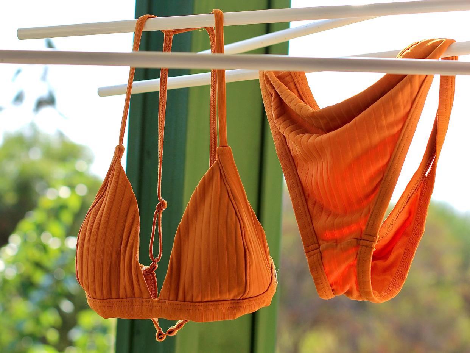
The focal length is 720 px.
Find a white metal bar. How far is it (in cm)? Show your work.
Location: (287, 35)
Opposite edges: (199, 52), (376, 17)
Size in the image = √((376 - 199)² + (52 - 17)²) = 180 px
Real size ≈ 25.2 cm
Distance = focal length · real size / size in the image = 720 · 25.2 / 180 = 100.8 cm
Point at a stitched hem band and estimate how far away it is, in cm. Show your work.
Location: (182, 306)
Opposite edges: (93, 310), (270, 302)
Size in the image = √((270 - 93)² + (310 - 302)²) = 177 px
Real size ≈ 22.3 cm
Distance = focal length · real size / size in the image = 720 · 22.3 / 177 = 90.7 cm
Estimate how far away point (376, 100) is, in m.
0.935
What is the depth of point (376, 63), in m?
0.772
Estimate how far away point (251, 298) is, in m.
0.922
